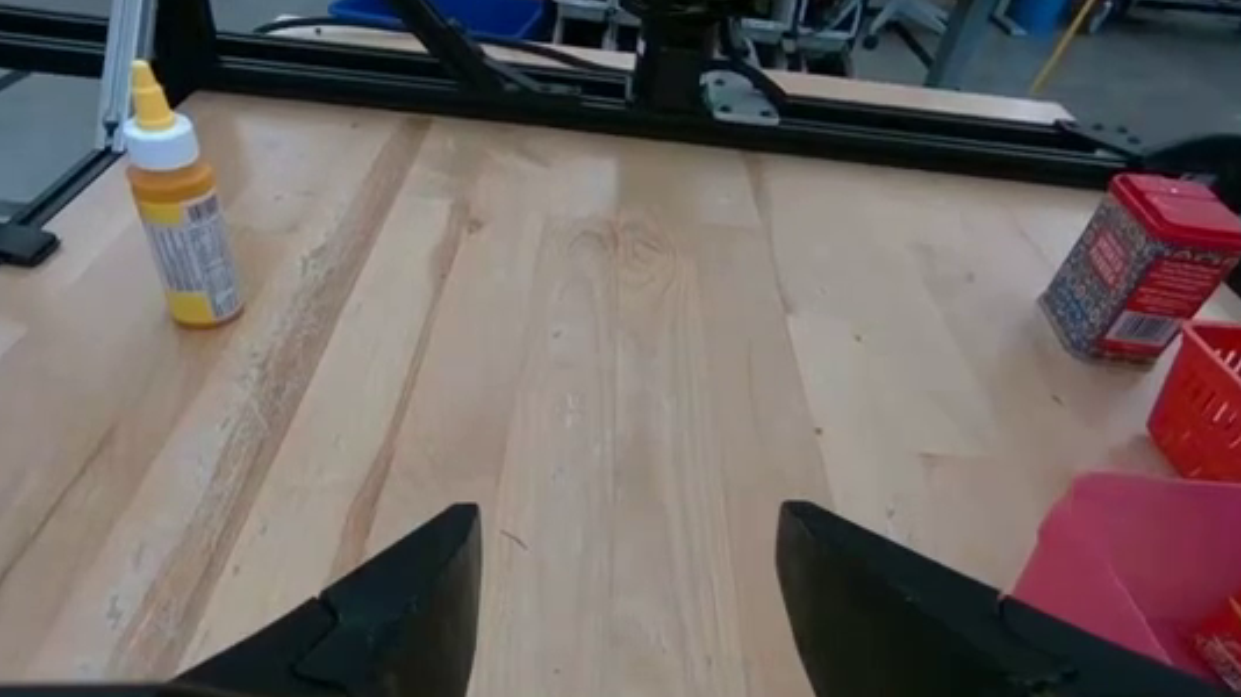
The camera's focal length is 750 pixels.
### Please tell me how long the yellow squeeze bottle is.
11.8cm

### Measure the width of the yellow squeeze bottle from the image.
3.5cm

